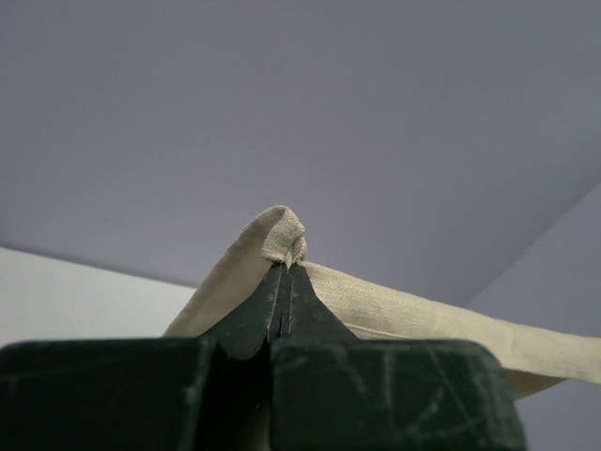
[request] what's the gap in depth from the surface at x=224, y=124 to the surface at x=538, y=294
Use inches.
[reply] 11
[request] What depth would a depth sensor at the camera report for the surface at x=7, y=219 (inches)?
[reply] 27
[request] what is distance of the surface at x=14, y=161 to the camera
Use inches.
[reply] 25
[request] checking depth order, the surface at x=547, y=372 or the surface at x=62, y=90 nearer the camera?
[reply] surface at x=547, y=372
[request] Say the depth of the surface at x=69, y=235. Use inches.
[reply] 29
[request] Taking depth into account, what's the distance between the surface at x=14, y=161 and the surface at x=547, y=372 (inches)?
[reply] 31
